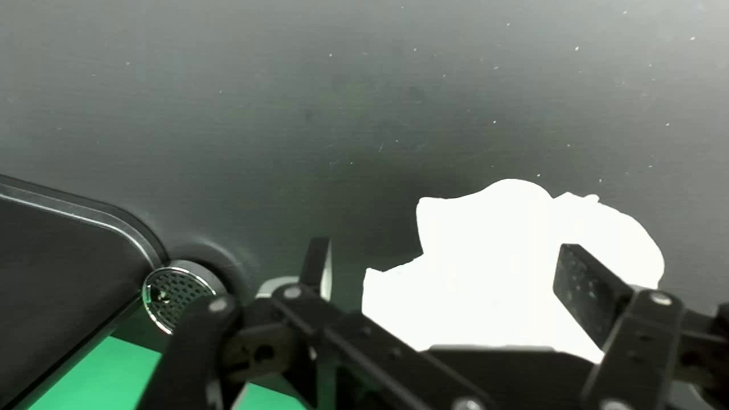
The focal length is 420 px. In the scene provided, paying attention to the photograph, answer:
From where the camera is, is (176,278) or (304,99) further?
(176,278)

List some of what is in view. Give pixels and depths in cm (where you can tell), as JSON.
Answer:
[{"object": "cloth", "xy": [490, 285]}, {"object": "round metal filter", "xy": [177, 290], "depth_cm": 41.7}]

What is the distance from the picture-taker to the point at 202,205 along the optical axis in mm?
411

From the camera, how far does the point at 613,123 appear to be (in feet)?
1.02

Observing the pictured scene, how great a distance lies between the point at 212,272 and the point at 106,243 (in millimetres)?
106

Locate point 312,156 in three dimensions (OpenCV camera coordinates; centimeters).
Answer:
(-4.8, -4.5, 36.8)

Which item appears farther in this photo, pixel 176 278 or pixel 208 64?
pixel 176 278

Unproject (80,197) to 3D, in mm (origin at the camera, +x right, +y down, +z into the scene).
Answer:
(-298, -10, 436)

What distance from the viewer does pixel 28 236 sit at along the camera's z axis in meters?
0.40

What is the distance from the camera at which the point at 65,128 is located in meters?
0.41

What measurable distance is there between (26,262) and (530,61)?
0.46 m

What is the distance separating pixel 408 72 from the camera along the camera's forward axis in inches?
12.74

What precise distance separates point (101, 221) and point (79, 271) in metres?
0.06

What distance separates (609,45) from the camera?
0.955 ft

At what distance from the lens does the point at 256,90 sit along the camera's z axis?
0.35 m

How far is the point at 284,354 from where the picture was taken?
11.6 cm

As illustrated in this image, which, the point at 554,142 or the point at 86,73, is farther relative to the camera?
the point at 86,73

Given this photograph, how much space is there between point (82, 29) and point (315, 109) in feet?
0.70
